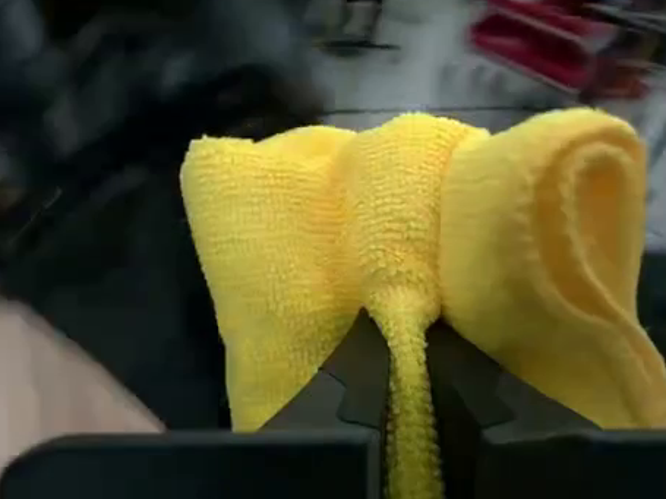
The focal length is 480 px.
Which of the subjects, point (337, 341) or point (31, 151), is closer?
point (337, 341)

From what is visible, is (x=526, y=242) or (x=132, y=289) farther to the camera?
(x=132, y=289)

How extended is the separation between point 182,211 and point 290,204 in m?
0.054

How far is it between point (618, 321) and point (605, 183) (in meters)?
0.027

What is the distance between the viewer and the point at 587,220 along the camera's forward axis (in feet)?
0.299

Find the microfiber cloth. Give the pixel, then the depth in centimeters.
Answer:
(419, 280), 9.3 centimeters

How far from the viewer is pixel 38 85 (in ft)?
0.411

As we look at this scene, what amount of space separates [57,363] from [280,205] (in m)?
0.303

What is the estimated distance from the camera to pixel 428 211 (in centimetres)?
9.7

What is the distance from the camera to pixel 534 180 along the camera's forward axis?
85mm

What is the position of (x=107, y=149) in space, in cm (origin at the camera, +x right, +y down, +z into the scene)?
(-6.3, -2.8, 13.6)

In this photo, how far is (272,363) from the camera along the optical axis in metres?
0.103

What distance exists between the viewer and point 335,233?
0.343 ft

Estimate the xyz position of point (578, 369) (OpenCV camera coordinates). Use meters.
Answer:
(0.049, 0.024, 0.092)

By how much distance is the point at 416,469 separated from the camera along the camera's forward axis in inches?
2.98

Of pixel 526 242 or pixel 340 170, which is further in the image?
pixel 340 170

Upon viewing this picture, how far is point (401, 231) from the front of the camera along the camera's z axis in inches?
3.77

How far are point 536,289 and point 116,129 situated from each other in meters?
0.115
